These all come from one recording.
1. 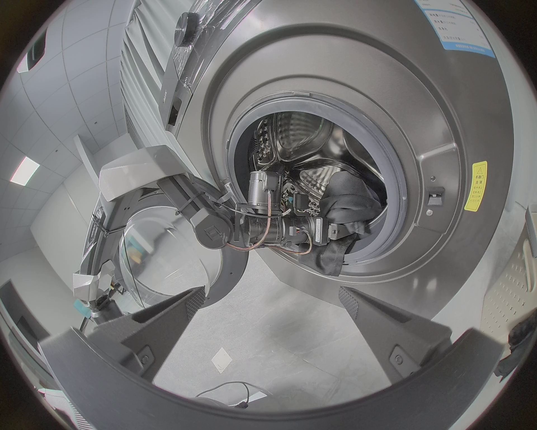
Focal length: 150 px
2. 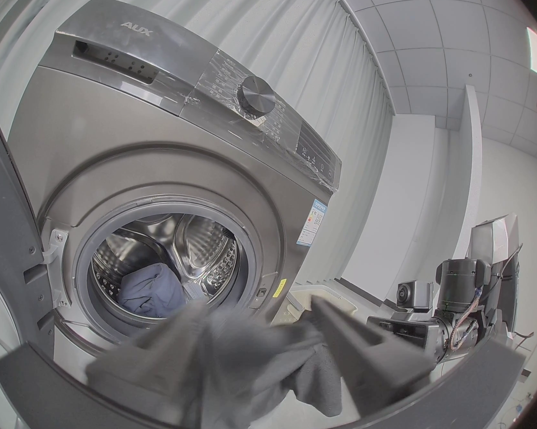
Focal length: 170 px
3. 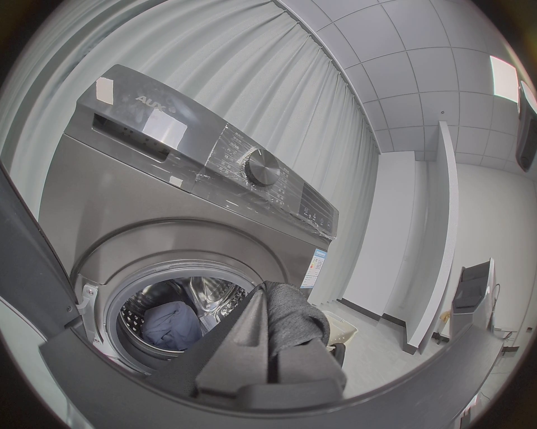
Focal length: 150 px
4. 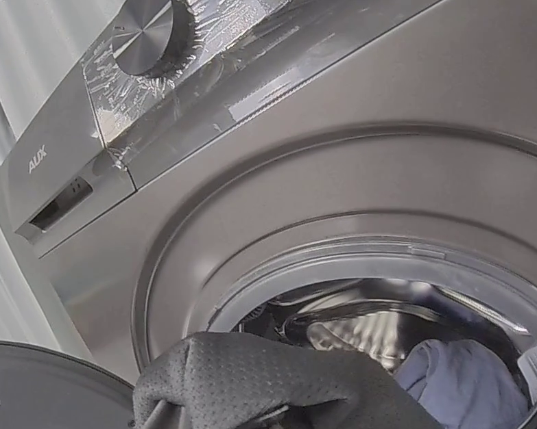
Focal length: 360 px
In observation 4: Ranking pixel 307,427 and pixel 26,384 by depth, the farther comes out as pixel 26,384.
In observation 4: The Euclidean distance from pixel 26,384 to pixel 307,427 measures 11.4 inches.
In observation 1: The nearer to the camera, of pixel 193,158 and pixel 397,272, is pixel 397,272.
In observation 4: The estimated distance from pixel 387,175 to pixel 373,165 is 0.4 inches.
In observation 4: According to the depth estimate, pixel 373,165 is 7.7 inches from the camera.
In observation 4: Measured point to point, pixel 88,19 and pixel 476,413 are 45.8 inches apart.
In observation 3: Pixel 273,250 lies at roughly 10.6 inches from the camera.
